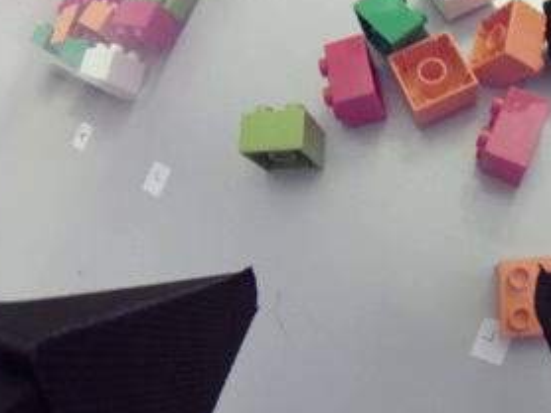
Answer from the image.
The surface at x=271, y=216 or the surface at x=164, y=111: which one is nearer the camera?
surface at x=271, y=216
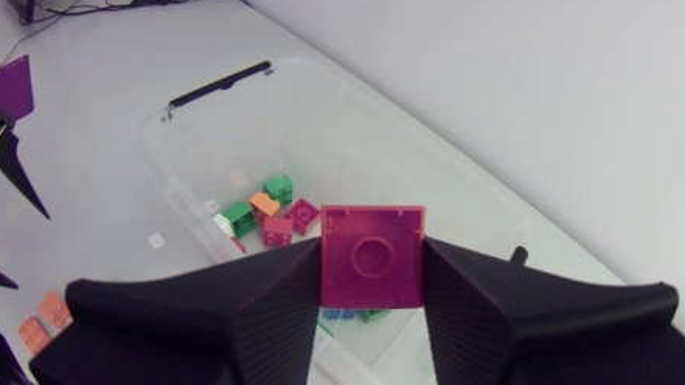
The surface at x=156, y=219 or the magenta-red brick at pixel x=372, y=256: which one is nearer the camera?
magenta-red brick at pixel x=372, y=256
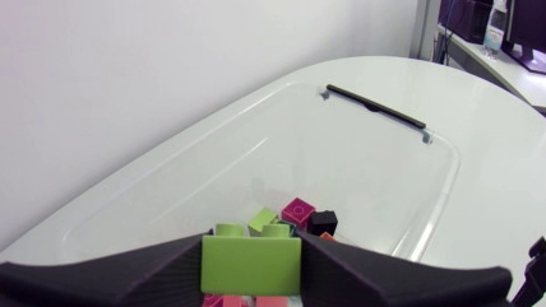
The surface at x=36, y=29 or the surface at x=37, y=96: which one is nearer the camera?
surface at x=36, y=29
